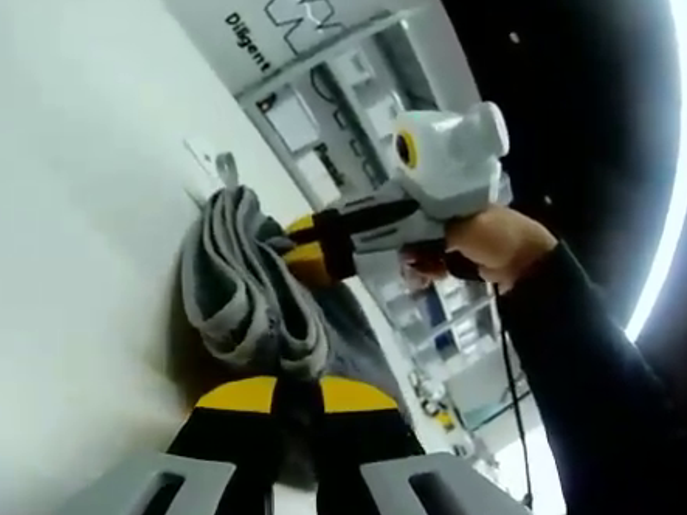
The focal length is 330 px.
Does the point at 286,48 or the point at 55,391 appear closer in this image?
the point at 55,391

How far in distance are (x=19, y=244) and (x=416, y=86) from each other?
8.431 ft

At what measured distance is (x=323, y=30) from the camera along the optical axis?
82.94 inches

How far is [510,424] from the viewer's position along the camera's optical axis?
4.248m

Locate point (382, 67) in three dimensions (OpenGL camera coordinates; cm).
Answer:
(36.0, 150.3, -232.5)

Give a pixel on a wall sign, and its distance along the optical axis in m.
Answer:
(295, 16), 1.979 m

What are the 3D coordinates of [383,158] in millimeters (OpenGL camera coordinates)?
(294, 680, -2228)

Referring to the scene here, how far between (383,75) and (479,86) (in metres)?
1.069

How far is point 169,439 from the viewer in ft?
0.327

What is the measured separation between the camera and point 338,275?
0.838 ft

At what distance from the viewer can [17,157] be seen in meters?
0.079

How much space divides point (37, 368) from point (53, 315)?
0.022m

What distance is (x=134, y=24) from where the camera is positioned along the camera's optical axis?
29.3 cm

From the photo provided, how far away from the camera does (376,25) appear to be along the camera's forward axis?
1.670 metres

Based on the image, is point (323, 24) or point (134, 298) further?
point (323, 24)

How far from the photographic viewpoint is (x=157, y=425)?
98mm

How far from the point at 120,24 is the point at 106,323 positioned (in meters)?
0.373

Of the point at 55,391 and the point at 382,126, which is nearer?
the point at 55,391

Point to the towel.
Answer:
[241,293]
